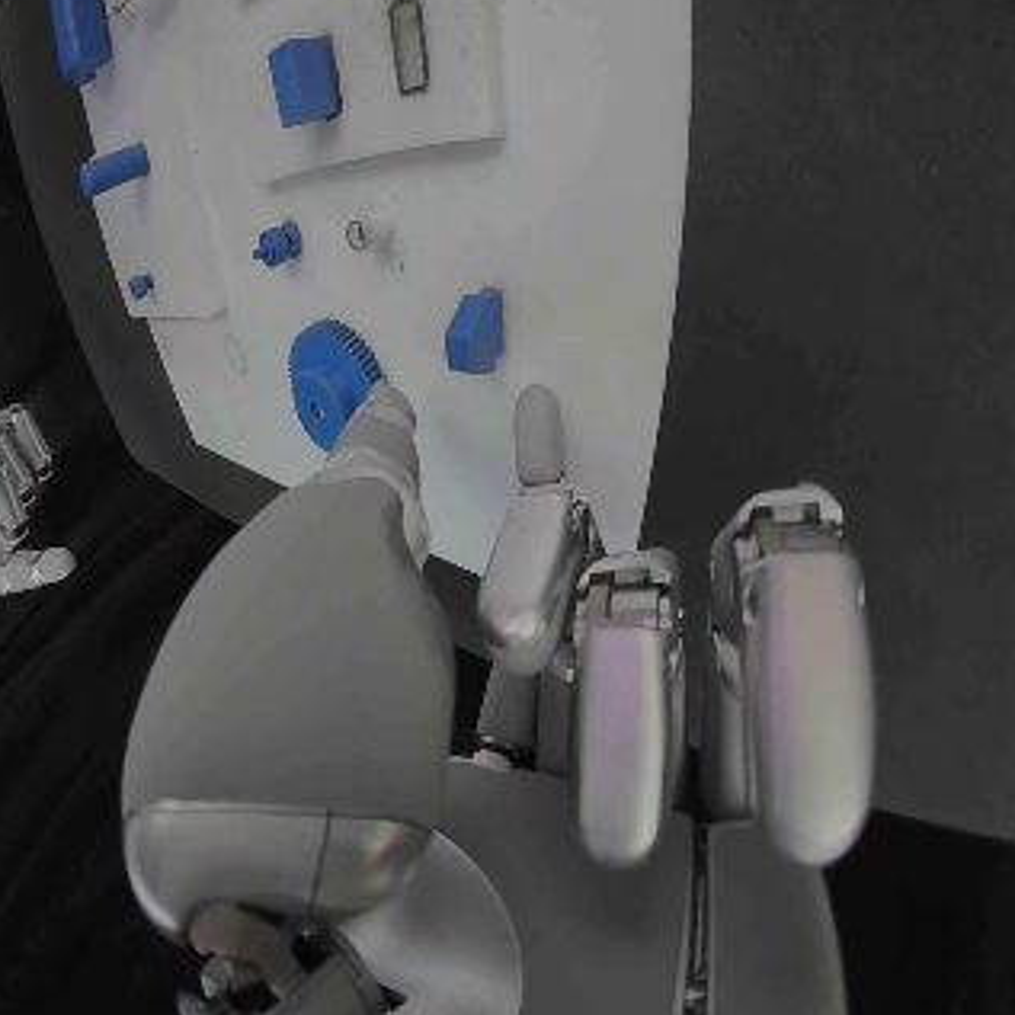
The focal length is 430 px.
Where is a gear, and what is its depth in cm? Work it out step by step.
Location: (341, 373)
Endpoints: (297, 415), (356, 335)
Span in the image = √((356 - 297)² + (415 - 335)²) = 99 px
True span ≈ 4.6 cm
Depth = focal length × true span / span in the image = 430 × 4.6 / 99 = 20.0 cm
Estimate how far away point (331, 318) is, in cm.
19.1
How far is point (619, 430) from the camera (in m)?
0.151
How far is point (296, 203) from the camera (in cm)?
16.3
